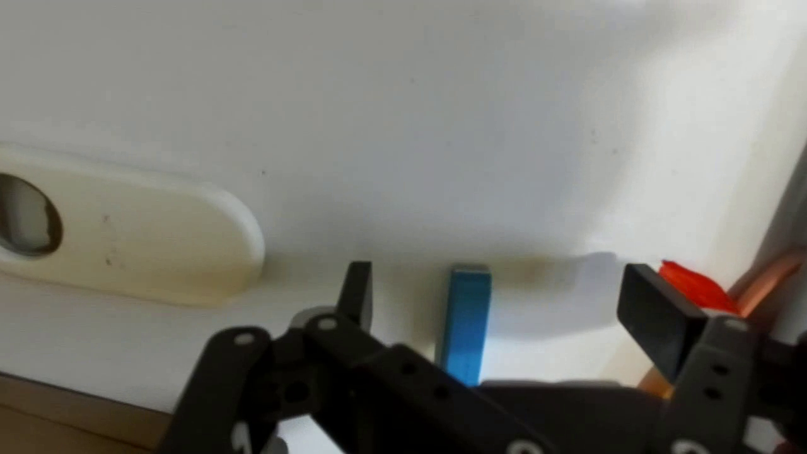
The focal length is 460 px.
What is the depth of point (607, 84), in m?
0.14
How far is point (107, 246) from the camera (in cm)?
15.5
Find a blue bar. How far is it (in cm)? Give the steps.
Pixel: (466, 321)
Edges: (444, 320), (487, 327)
Size in the image = sqrt((487 - 444)^2 + (327 - 320)^2) = 44 px
Actual size: about 1.6 cm
Depth = focal length * actual size / size in the image = 460 * 1.6 / 44 = 16.7 cm
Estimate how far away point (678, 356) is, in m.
0.13
